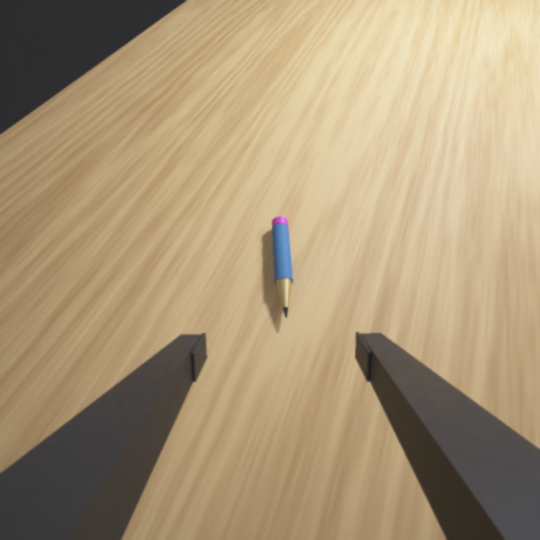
If we only count the gripper's forward direction, how far is the marker from the fingertips (centimeters)? Use a full sentence.
Only counting the approach direction, the marker is forward of the fingertip plane by 13.7 centimetres.

Along the direction of approach, how far does point 328,441 lie ahead of the tips (centimeters)? Use a full sentence.
Only counting the approach direction, point 328,441 is forward of the fingertip plane by 6.0 centimetres.

Should you shift left or right to be lined up with point 328,441? Use a full sentence.
Point 328,441 lies to the gripper's right.

left/right + up/down from the gripper axis to the marker
Measure in centimeters. Use a full sentence.
To aim the arm at the marker, jog it 0.2 centimetres to the right and 1.0 centimetres up.

Along the viewing direction, how far away is point 532,348 (centimeters)? Use a full sentence.
The distance from the camera to point 532,348 is 22.6 centimetres.

hand lined up w/ point 194,223 to within 4 centimetres?
No.

You're looking through the wrist camera. How would you move to aim straight at point 532,348 (centimeters)? Use a full sentence.
To center point 532,348 on the tool axis, the gripper moves 16.9 centimetres to the right and 4.3 centimetres down.

Advance the TCP 10 centimetres along its approach direction: would it remain short of point 194,223?
Yes.

